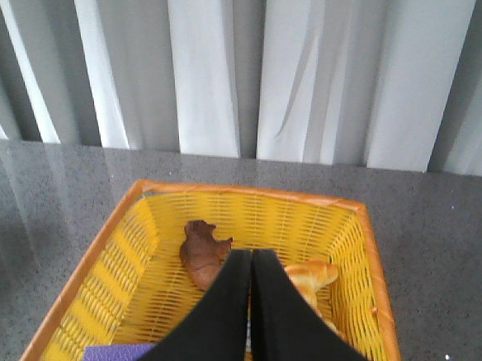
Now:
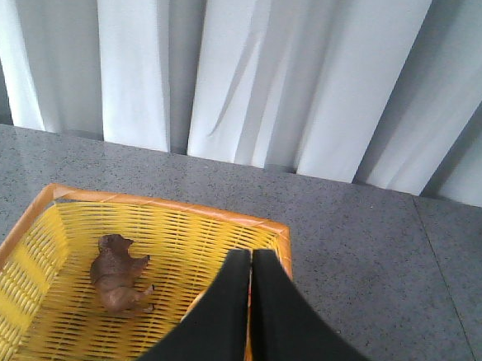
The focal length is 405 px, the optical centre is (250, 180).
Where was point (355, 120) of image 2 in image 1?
[421, 101]
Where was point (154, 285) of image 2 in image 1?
hidden
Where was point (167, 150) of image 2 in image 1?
[237, 156]
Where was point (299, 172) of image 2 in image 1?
[369, 165]
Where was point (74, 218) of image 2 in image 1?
[161, 209]
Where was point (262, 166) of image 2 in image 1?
[330, 162]
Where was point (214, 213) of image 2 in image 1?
[288, 195]
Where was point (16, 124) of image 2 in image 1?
[104, 145]
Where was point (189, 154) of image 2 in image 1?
[258, 158]
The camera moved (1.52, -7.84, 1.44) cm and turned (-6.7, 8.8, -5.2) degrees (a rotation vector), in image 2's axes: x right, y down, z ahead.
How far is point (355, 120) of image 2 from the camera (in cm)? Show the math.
In image 1: (421, 101)
Lens distortion: small
With the camera's turn undone = (421, 101) rotated by (6.7, -8.8, 5.2) degrees = (363, 69)
Parallax in y = 69 - 120 = -51 px
Pixels from centre = 69 - 180 = -111 px
Depth = (focal length × move down - pixels from centre × move ahead) / parallax = (405 × (-7.84) - (-111) × 1.44) / (-51) = (-3175.2 - (-159.84)) / (-51) = -3015.36 / (-51) = 59.1 cm
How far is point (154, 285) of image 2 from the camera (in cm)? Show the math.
In image 1: hidden, so can't triangulate
Depth by eye ≈ 45.8 cm
